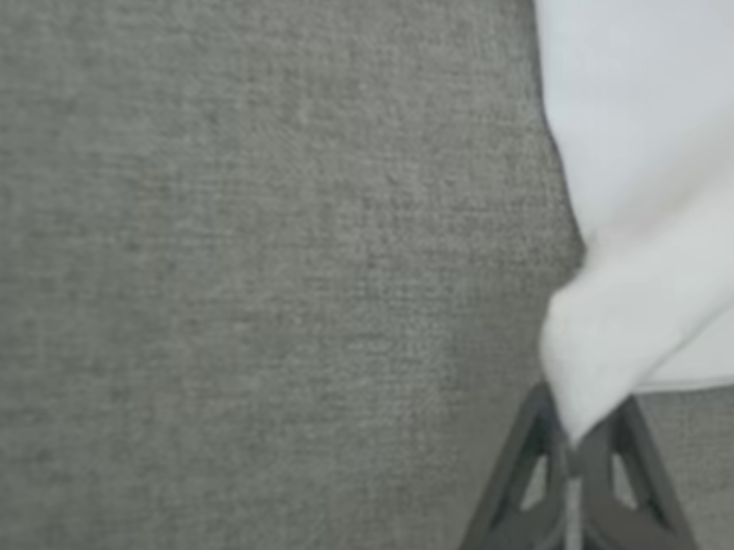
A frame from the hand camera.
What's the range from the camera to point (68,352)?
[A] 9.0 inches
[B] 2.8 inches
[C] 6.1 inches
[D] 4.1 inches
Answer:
[D]
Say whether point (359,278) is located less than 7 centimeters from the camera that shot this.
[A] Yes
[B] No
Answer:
[B]
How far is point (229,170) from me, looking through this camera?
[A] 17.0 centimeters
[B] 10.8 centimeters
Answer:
[B]
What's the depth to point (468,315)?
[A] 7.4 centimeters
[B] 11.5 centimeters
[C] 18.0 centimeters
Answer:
[B]
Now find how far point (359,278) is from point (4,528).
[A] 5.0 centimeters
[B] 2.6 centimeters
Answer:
[A]
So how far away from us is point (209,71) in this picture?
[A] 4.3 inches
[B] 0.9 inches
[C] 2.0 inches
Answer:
[A]
